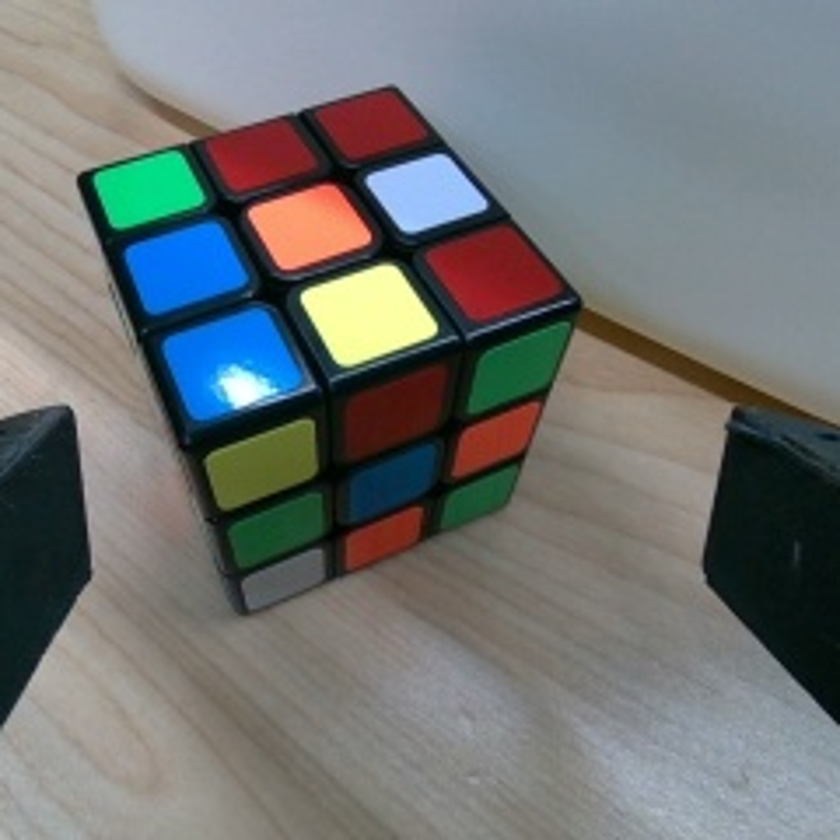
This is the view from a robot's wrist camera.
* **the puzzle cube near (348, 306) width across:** 2.1 in
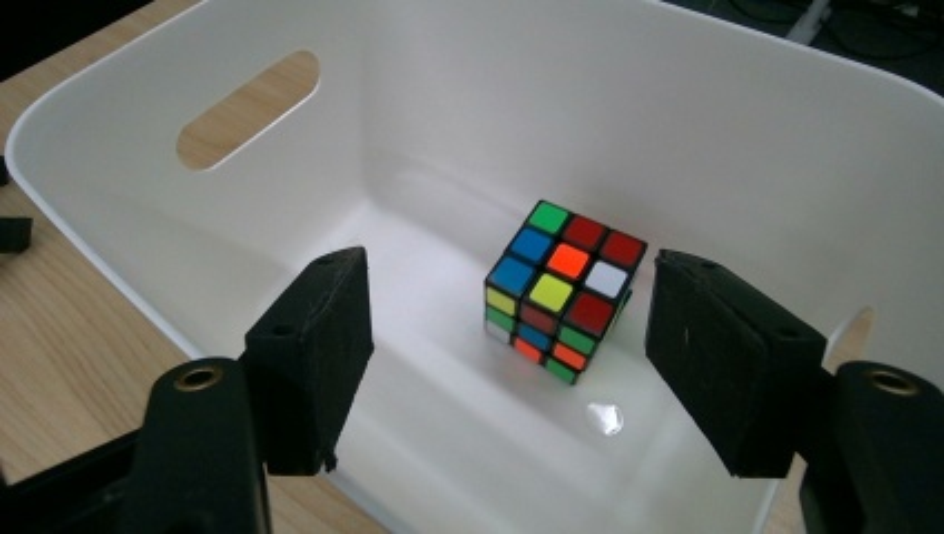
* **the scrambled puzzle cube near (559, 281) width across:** 2.2 in
